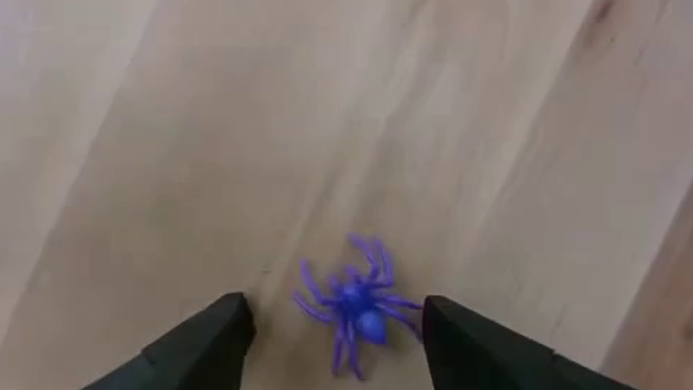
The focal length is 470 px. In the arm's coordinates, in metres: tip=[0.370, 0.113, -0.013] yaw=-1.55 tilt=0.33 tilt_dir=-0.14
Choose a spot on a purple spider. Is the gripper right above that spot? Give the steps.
Purple spider: at (355, 306)
Spot straight below the gripper: (339, 319)
Error right in the image: about 0.003 m
Error up in the image: about 0.003 m
Image right, in the arm's axes = (cos(yaw), sin(yaw)) = (cos(-1.55), sin(-1.55)) = (0.021, -1.000)
Image up, in the arm's axes = (-sin(yaw), cos(yaw)) = (1.000, 0.021)
Move = error right * image right + error up * image up = 0.003 * (0.021, -1.000) + 0.003 * (1.000, 0.021) = (0.003, -0.003) m
Goal = tip + move = (0.370, 0.113) + (0.003, -0.003) = (0.373, 0.110) m
Distance to move = sqrt(0.003^2 + (-0.003)^2) = 0.004 m
Lined up (within 0.02 m)? 0.004 < 0.02, so yes
